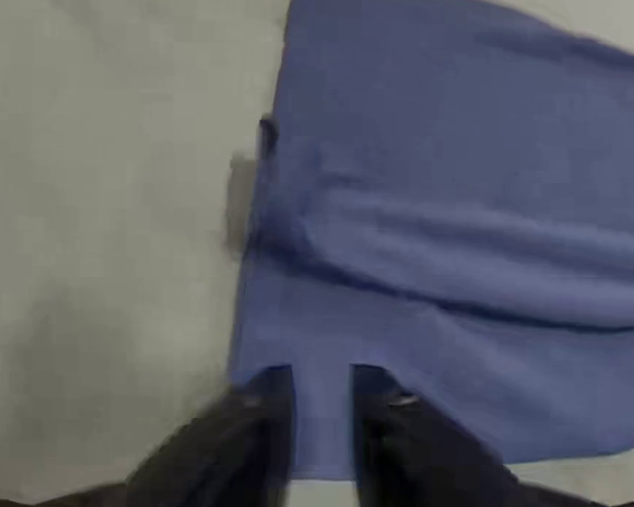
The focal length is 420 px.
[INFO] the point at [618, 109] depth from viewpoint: 0.26 m
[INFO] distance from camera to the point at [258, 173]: 0.18 m
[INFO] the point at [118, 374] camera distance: 0.15 m
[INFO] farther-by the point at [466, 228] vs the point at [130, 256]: 0.04 m
